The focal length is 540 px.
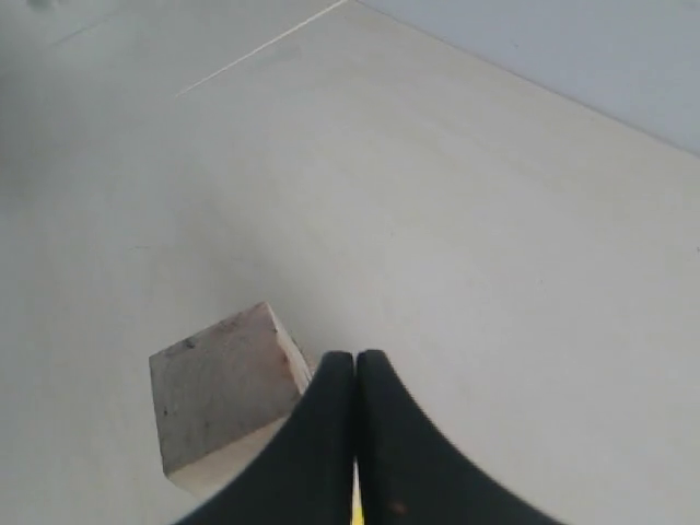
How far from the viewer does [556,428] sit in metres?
0.335

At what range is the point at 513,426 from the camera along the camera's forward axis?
0.344 metres

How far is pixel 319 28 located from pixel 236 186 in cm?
30.4

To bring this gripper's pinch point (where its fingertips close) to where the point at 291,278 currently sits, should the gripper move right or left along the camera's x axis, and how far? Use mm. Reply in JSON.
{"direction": "left", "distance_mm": 52}

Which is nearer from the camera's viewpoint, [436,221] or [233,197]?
[436,221]

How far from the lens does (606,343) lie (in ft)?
1.181

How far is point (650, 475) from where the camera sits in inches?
12.02

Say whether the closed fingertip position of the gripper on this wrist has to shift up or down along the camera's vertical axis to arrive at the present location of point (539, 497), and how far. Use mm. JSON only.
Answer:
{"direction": "down", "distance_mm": 113}

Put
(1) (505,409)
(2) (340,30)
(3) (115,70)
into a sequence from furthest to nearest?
(3) (115,70) → (2) (340,30) → (1) (505,409)

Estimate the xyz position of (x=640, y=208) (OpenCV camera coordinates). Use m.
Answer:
(0.226, -0.027, 0.421)

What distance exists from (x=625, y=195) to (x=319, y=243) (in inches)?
10.12

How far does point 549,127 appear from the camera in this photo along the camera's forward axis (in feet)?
1.660

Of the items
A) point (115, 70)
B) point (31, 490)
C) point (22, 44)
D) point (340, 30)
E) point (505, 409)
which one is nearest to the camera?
point (505, 409)

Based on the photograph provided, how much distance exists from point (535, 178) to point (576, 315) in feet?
0.461

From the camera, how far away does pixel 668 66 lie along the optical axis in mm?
427

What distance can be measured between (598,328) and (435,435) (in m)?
0.326

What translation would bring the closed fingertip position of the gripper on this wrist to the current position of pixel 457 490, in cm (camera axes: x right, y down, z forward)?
(1.2, -0.3, -5.3)

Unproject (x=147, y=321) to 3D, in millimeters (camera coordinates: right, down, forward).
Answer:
(-185, 72, 499)

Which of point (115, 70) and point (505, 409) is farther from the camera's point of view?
point (115, 70)

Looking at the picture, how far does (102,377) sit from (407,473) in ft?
1.528

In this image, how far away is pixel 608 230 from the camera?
416mm

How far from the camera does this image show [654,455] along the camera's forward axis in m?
0.311

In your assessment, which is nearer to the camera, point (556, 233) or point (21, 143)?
point (556, 233)

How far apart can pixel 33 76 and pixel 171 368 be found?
1001 mm

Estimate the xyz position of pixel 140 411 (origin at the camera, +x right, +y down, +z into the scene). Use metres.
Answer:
(-0.167, 0.136, 0.437)

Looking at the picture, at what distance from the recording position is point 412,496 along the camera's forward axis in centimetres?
6.6

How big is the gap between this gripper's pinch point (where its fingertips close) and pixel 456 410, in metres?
0.262
